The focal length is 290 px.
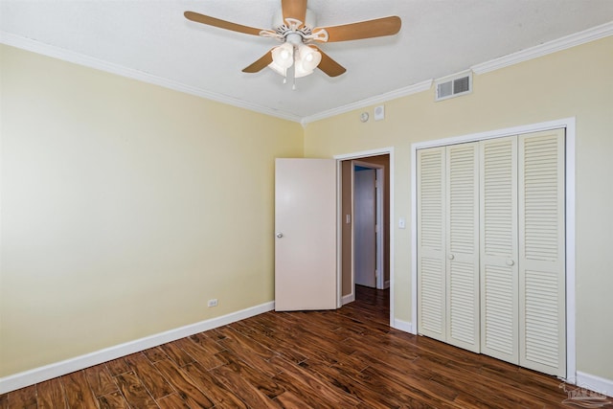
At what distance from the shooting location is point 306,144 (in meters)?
4.23

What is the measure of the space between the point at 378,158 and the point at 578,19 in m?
2.84

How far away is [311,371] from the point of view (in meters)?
2.39

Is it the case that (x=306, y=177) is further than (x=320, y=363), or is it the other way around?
(x=306, y=177)

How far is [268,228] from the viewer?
3.80 m

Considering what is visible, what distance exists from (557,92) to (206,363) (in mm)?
3595

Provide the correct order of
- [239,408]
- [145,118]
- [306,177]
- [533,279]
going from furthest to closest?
[306,177] → [145,118] → [533,279] → [239,408]

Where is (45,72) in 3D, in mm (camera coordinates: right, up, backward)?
(-2042, 1034, -2283)

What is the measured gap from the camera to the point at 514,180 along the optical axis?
243cm

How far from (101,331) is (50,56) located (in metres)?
2.28

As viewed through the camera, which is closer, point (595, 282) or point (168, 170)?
point (595, 282)

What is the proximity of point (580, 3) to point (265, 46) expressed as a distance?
2078 millimetres

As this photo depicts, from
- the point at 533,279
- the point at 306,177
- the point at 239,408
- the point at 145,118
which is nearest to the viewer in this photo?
the point at 239,408

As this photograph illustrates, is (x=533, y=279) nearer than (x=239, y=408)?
No

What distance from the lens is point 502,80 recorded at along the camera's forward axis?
2506mm

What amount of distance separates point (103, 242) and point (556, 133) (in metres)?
3.80

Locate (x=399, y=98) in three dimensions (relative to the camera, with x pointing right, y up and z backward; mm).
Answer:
(1016, 1157, -3176)

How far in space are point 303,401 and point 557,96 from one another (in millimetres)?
2958

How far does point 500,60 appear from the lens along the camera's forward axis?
2471mm

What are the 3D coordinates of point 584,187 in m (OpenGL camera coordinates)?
(2.02, 0.13, -2.12)

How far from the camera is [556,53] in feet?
7.38

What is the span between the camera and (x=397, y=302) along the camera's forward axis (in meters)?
3.19

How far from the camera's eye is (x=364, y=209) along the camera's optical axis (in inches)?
190
